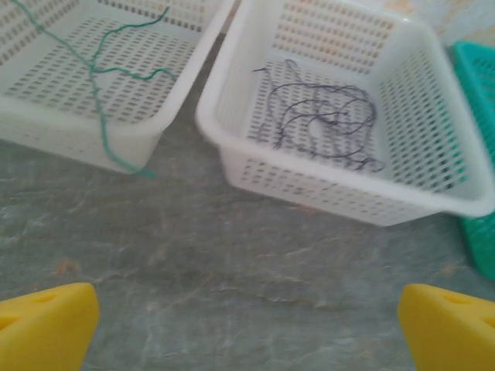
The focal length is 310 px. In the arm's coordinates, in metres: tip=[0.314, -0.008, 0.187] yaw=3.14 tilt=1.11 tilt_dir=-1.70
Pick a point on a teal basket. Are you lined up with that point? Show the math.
Teal basket: pixel (482, 93)
Going straight down, the gripper lands at: (196, 366)
Error right in the image ≈ 0.291 m
Error up in the image ≈ 0.266 m
Image right, in the arm's axes = (cos(yaw), sin(yaw)) = (cos(3.14), sin(3.14)) = (-1.000, 0.002)
Image up, in the arm's axes = (-sin(yaw), cos(yaw)) = (-0.002, -1.000)
Move = error right * image right + error up * image up = 0.291 * (-1.000, 0.002) + 0.266 * (-0.002, -1.000) = (-0.292, -0.265) m
New position = tip + move = (0.314, -0.008) + (-0.292, -0.265) = (0.022, -0.273) m
Distance to move = sqrt((-0.292)^2 + (-0.265)^2) = 0.394 m
Lined up (within 0.02 m)? 0.394 >= 0.02, so no
